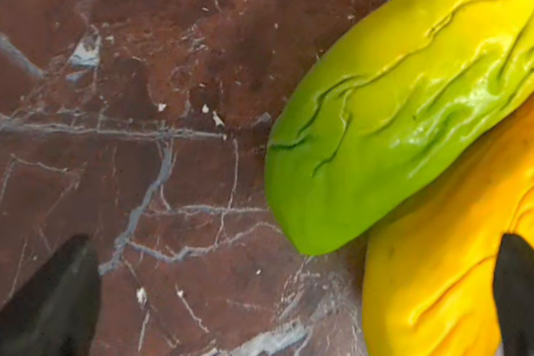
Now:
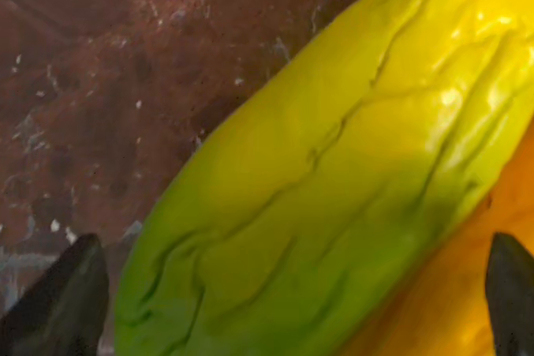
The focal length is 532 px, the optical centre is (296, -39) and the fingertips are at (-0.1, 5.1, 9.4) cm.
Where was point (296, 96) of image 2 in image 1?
out of view
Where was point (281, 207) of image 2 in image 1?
[408, 65]
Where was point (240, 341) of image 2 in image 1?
[373, 158]
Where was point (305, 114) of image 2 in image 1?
[427, 6]
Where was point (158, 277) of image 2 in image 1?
[318, 110]
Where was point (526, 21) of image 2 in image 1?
out of view
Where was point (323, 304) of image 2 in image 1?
[433, 135]
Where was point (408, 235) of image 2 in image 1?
[492, 94]
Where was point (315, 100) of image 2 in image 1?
out of view
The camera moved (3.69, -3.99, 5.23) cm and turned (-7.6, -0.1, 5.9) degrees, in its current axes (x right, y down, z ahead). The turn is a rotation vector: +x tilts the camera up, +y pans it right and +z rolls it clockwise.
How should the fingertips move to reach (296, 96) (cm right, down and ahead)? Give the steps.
Match in image 1: out of view, so can't triangulate
Estimated depth ≈ 10.6 cm
Right of the camera ≈ 0.0 cm
Down from the camera ≈ 2.5 cm
From the fingertips = (right, down, depth) - fingertips = (0.0, 2.5, 10.6) - (-0.1, 5.1, 9.4) = (0.1, -2.6, 1.2) cm
Between the fingers? no
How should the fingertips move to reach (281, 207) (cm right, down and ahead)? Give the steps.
Match in image 1: (408, 65)
Lens distortion: small
Without the rotation = (408, 65) rotated by (7.6, 0.1, -5.9) degrees = (414, -19)
Shift in y = -19 - 207 = -226 px
Pixels from centre = -19 - (-39) = 20 px
Depth = (focal length × move down - pixels from centre × move ahead) / shift = (532 × (-3.99) - 20 × 5.23) / (-226) = (-2122.68 - 104.6) / (-226) = -2227.28 / (-226) = 9.9 cm
Right of the camera ≈ -0.3 cm
Down from the camera ≈ 4.3 cm
From the fingertips = (right, down, depth) - fingertips = (-0.3, 4.3, 9.9) - (-0.1, 5.1, 9.4) = (-0.2, -0.8, 0.5) cm
Between the fingers? maybe
